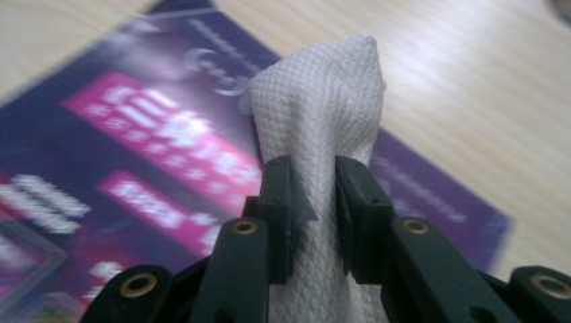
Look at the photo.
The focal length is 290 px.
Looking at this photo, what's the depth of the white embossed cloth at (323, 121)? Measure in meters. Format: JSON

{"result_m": 0.094}

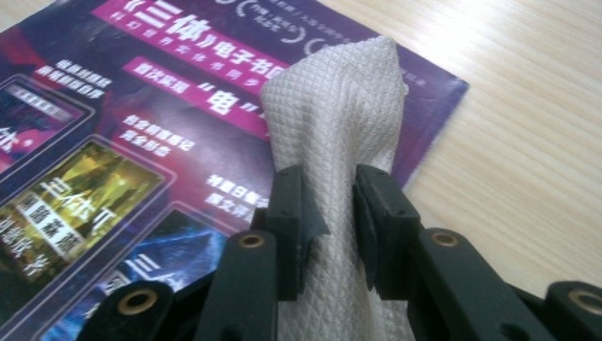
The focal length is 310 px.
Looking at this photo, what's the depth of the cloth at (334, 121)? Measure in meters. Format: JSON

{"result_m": 0.091}

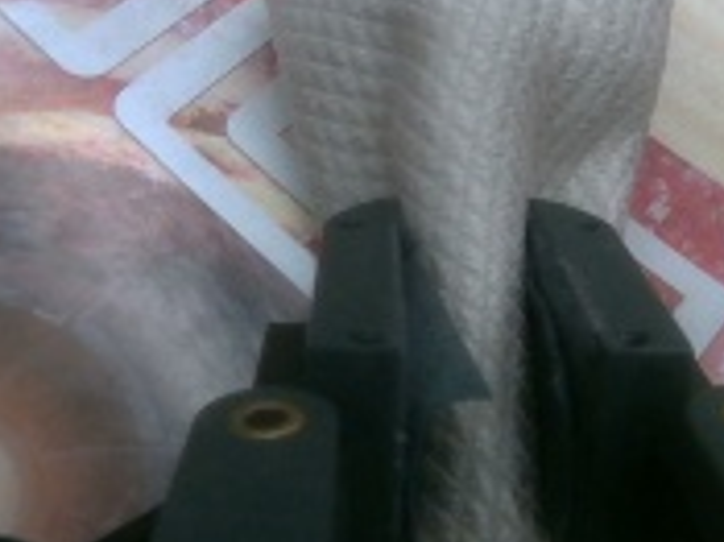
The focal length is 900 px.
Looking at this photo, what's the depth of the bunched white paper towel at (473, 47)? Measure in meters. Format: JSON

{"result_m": 0.089}

